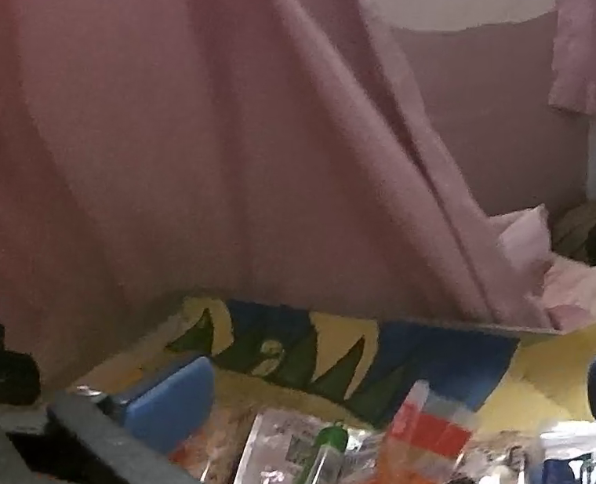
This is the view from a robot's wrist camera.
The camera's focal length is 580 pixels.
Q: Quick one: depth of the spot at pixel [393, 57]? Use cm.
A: 37.8
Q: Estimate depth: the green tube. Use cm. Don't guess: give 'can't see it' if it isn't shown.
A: 28.7
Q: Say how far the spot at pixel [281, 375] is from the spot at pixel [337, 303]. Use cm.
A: 7.2
